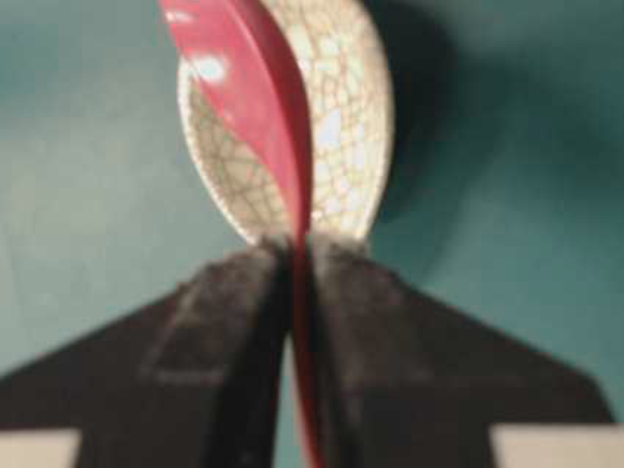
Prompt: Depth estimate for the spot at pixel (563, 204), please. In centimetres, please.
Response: 26.1 cm

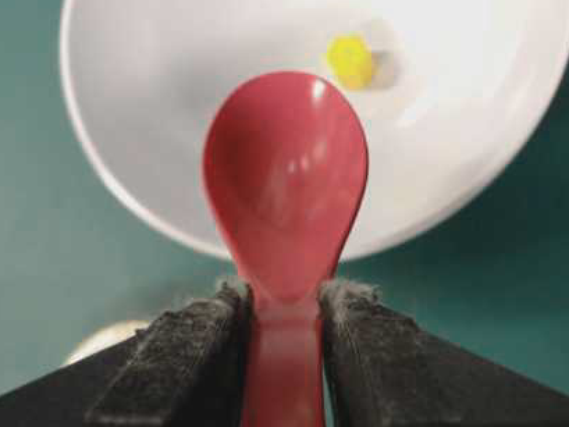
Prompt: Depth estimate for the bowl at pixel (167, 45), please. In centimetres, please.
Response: 30.5 cm

